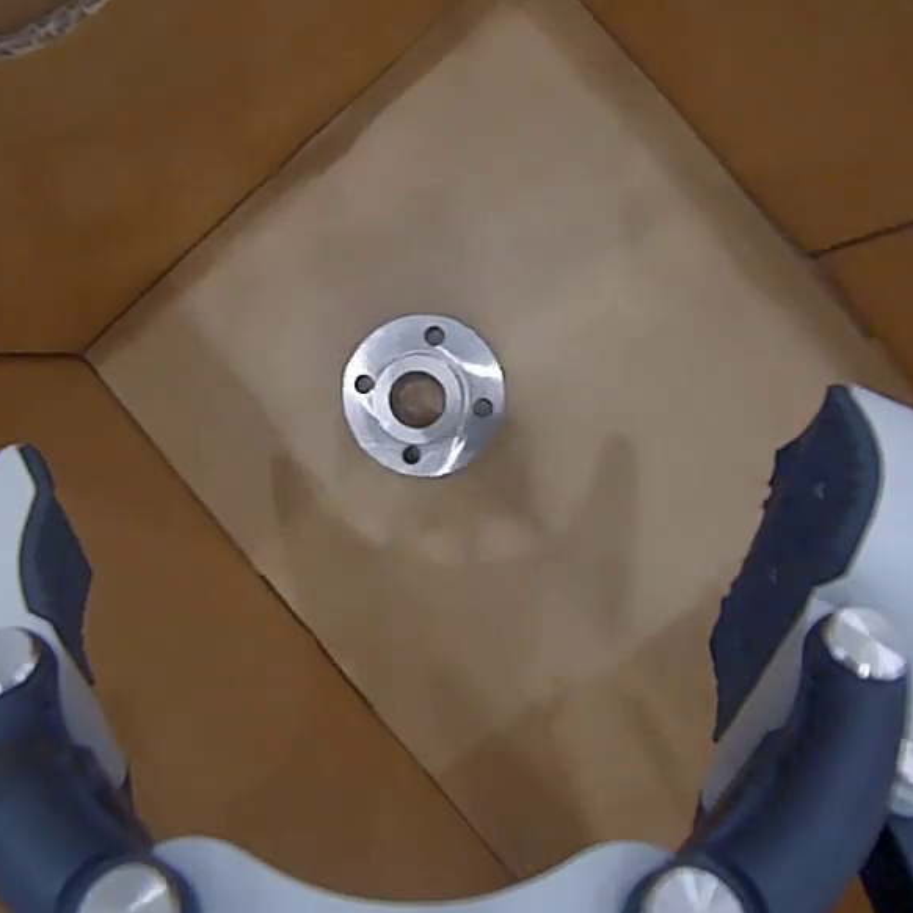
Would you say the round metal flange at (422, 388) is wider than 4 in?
no
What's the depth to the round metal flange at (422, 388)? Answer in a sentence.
In this image, the depth of the round metal flange at (422, 388) is roughly 10.3 in.
